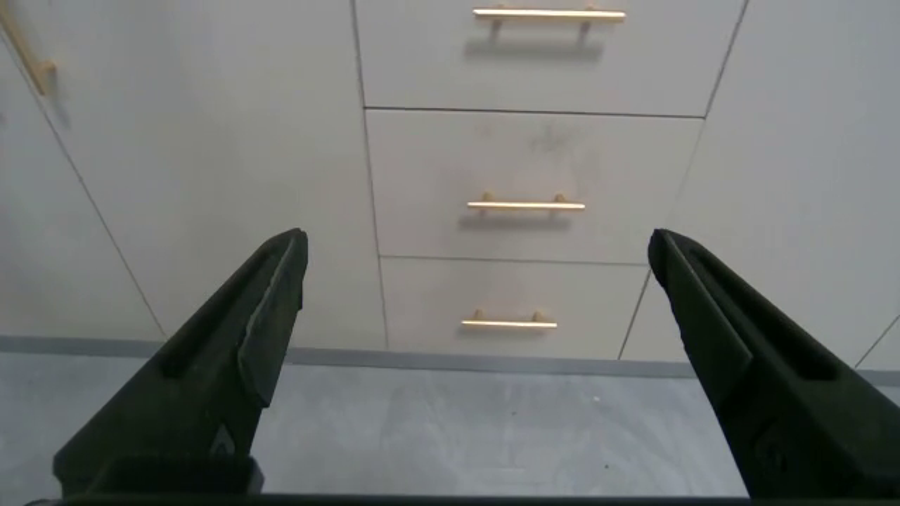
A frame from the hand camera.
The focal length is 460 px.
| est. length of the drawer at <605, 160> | 375 millimeters. |
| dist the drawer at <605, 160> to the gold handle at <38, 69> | 647 millimeters. |
